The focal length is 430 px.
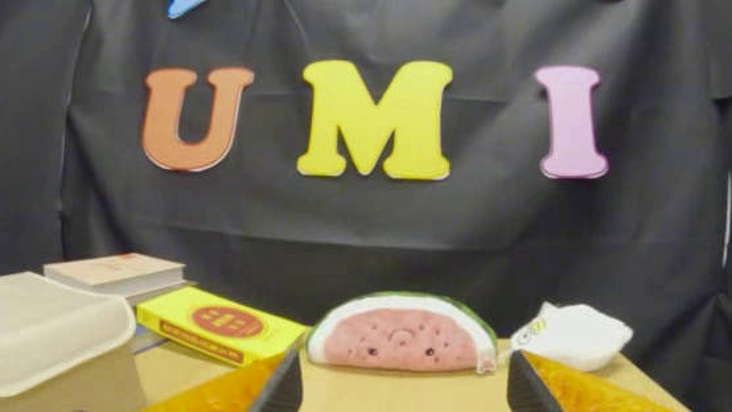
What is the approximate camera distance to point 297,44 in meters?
0.999

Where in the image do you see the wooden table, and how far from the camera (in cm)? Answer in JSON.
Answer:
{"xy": [438, 403], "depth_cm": 53.9}

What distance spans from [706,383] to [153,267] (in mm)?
1365

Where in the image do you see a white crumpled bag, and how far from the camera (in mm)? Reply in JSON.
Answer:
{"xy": [576, 334], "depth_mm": 576}

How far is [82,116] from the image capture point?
40.85 inches

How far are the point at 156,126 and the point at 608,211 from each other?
3.931 feet

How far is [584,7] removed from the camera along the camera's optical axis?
87.7cm

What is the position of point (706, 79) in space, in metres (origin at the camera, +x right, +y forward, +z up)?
(0.865, 0.785, 0.354)

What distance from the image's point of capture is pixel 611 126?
87.0cm

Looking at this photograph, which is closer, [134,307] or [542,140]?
[134,307]

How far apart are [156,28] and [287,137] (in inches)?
24.26

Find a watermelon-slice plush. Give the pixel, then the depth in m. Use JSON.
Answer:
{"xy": [403, 333], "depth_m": 0.641}

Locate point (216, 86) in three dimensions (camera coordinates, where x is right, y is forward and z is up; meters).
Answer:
(-0.409, 1.044, 0.351)

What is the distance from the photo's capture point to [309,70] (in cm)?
99.8

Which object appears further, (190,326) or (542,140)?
(542,140)

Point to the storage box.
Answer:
[15,350]

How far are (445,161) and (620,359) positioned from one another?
0.615 metres

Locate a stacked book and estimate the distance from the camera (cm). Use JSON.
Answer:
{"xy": [114, 272], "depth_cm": 73.3}

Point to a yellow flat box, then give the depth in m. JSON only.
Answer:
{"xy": [219, 325], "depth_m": 0.678}

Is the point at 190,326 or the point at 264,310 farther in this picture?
the point at 264,310

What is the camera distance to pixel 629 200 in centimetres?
87.2

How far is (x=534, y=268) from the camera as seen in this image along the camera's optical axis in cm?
92.3

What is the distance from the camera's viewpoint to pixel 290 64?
1.009m
